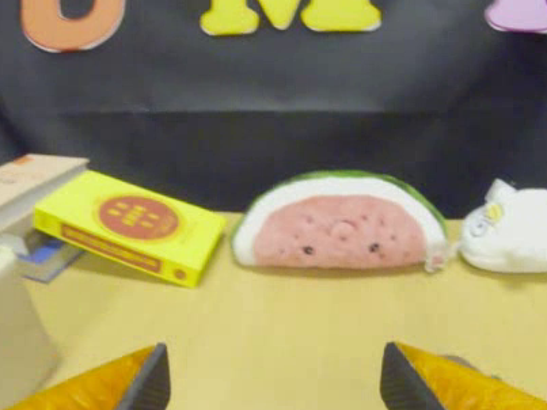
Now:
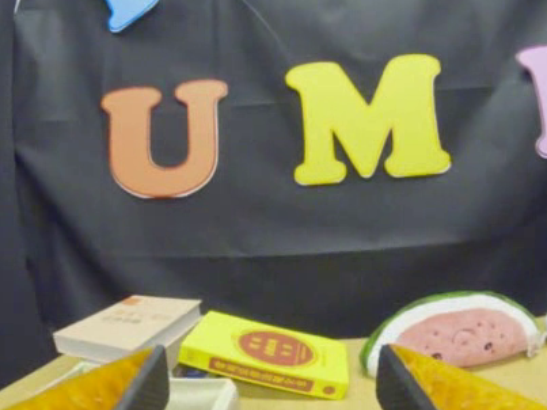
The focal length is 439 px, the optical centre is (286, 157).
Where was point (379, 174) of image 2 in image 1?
[295, 26]
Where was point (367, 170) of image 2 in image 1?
[281, 21]
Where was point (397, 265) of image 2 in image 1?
[306, 131]
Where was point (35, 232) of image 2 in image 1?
out of view
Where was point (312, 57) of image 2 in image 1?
out of view
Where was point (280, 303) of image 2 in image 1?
[175, 164]
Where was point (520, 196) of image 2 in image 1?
[462, 68]
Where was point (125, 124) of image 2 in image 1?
out of view
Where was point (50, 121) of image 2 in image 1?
out of view
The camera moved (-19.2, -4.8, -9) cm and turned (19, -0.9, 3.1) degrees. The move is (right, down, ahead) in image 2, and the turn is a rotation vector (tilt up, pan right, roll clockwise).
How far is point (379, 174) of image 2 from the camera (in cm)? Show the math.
In image 1: (295, 26)
Lens distortion: too large to triangulate
Depth by eye ≈ 97.2 cm
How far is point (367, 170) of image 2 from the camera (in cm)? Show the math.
In image 1: (281, 21)
Lens distortion: too large to triangulate
Depth by eye ≈ 97.6 cm
